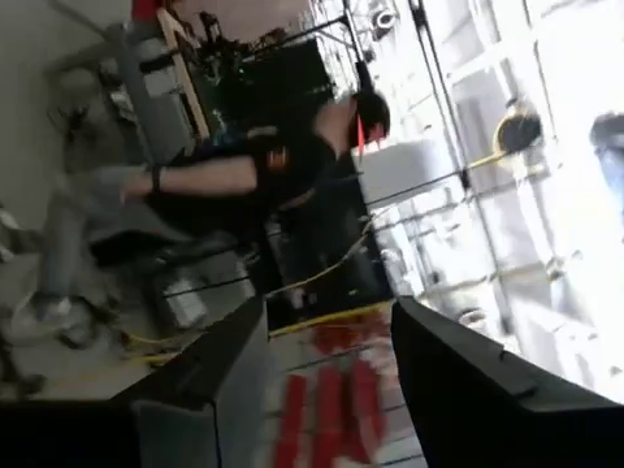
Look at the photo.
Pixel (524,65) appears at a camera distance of 3.35 meters.
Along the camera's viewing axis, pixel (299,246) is 2.64 meters out.
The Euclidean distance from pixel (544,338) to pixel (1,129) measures 4.01 meters.
